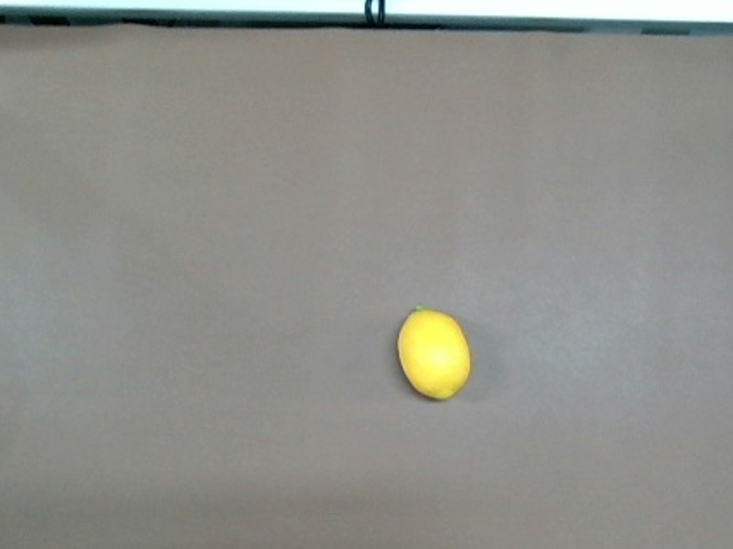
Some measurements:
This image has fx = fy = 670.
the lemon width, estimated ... 64mm
